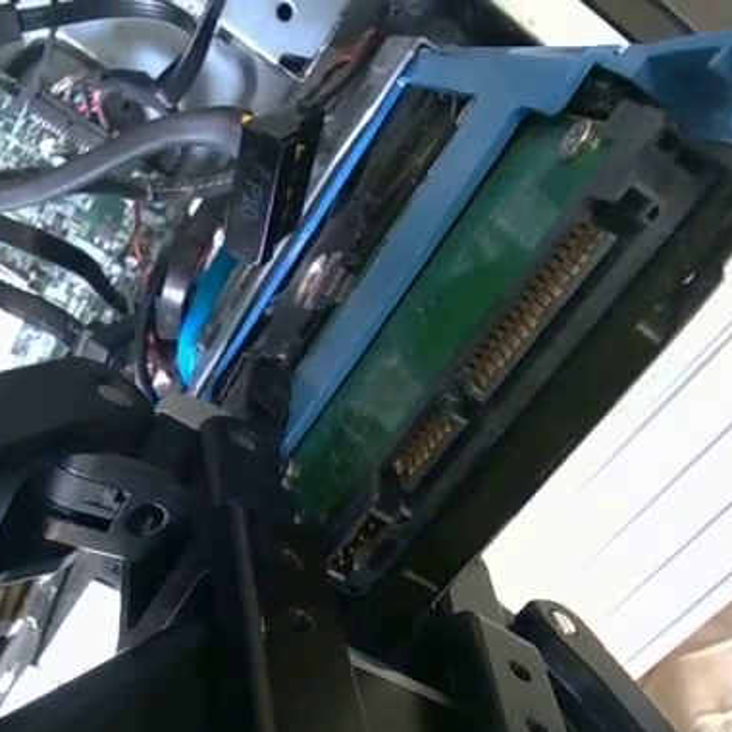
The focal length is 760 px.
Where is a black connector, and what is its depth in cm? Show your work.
Pixel: (278, 149)
Edge pixels: (258, 261), (285, 113)
Apparent size = √((285 − 258)² + (261 − 113)²) = 150 px
Actual size ≈ 2.3 cm
Distance = focal length × actual size / apparent size = 760 × 2.3 / 150 = 11.7 cm
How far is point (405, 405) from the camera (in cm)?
10.9
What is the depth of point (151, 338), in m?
0.261
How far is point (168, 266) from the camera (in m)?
0.231
